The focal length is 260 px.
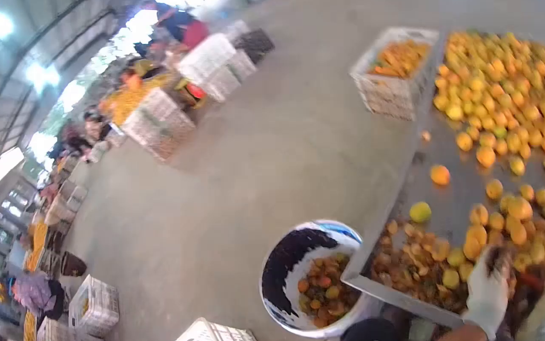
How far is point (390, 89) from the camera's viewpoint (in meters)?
1.080

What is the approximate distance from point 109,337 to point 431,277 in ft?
6.911

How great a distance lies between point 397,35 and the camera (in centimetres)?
133.4

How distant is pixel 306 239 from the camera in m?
0.767

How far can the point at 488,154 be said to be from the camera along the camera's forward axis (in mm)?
460

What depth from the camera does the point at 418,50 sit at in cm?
113.1

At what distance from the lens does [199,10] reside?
335.69 inches

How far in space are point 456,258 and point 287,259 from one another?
501 mm

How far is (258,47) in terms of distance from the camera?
261.3cm

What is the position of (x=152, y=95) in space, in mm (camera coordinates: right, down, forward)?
(-1152, -738, 2249)

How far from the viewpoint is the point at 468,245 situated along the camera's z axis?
36.7 cm

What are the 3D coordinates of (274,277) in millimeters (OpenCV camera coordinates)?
(6, 318, 733)

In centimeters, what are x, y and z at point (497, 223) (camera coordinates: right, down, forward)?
(42.9, 8.9, 35.2)

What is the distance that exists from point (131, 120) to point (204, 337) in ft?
7.372

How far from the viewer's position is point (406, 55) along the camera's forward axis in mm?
1155
